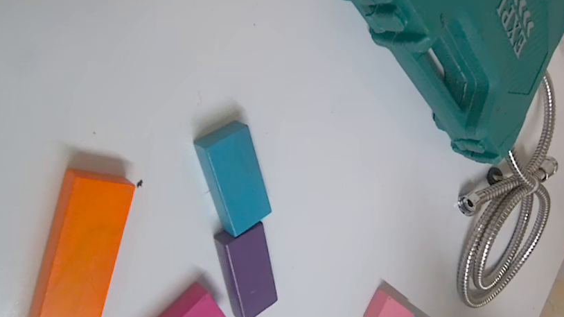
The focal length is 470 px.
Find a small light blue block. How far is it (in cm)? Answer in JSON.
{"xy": [224, 150], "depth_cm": 26.6}
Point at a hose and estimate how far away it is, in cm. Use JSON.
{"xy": [488, 204], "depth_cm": 53.2}
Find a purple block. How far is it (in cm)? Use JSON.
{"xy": [243, 251], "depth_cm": 29.5}
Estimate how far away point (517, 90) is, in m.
0.421
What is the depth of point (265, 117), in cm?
29.6
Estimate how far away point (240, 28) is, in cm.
26.8
